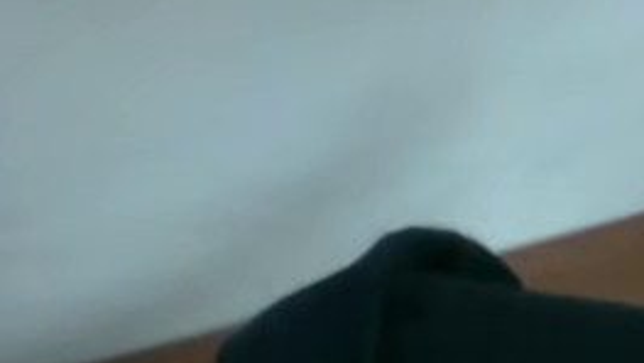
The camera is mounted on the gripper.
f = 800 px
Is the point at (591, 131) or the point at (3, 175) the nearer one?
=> The point at (3, 175)
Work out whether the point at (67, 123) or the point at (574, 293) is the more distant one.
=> The point at (574, 293)
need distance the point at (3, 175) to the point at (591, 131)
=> 47.2 centimetres
